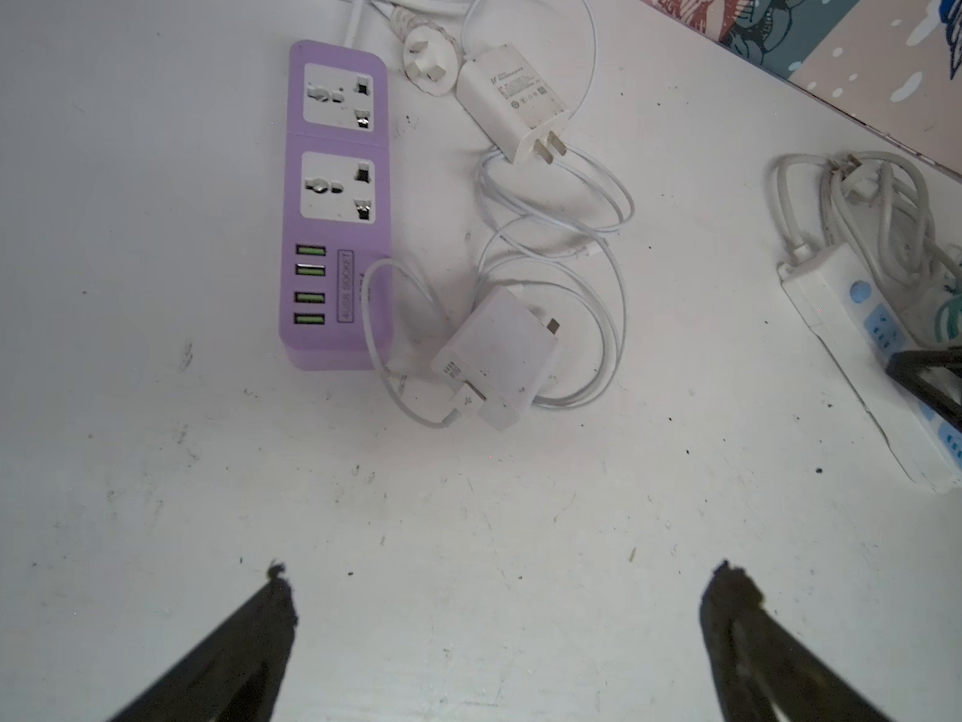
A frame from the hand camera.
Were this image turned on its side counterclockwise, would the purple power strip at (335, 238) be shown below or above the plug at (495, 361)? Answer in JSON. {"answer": "below"}
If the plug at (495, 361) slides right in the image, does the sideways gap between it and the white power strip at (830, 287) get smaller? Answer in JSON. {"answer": "yes"}
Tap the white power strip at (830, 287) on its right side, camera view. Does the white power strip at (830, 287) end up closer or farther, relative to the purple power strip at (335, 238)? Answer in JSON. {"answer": "closer"}
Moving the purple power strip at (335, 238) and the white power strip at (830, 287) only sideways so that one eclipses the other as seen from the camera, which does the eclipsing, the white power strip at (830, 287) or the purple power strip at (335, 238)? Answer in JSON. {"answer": "the purple power strip"}
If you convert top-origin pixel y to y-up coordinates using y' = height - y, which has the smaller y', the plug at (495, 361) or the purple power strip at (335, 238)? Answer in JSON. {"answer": "the plug"}
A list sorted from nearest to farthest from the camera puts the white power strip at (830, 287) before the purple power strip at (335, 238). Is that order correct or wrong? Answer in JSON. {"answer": "wrong"}
